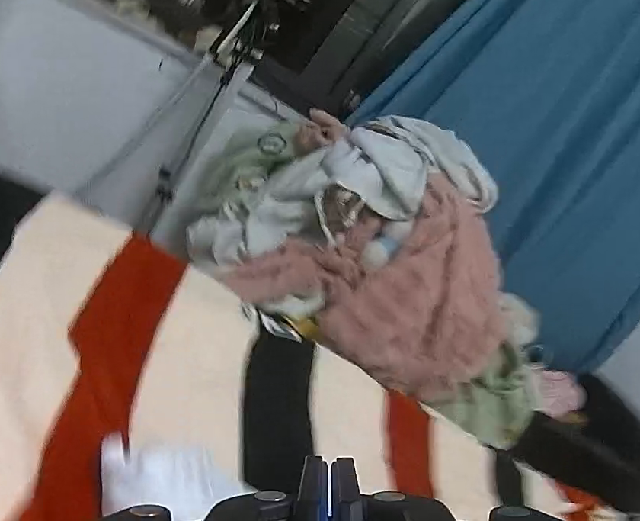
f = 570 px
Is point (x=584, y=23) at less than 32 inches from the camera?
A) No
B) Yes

A) No

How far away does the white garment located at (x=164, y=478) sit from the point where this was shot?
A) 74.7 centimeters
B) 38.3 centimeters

B) 38.3 centimeters

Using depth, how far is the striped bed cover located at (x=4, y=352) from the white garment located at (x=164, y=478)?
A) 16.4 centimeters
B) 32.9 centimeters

A) 16.4 centimeters

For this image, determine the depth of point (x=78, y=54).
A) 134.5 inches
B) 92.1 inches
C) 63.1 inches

C) 63.1 inches

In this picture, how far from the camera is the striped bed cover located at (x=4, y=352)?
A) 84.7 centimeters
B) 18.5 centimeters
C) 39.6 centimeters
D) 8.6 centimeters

C) 39.6 centimeters

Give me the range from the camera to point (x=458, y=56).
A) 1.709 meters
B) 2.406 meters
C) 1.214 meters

A) 1.709 meters

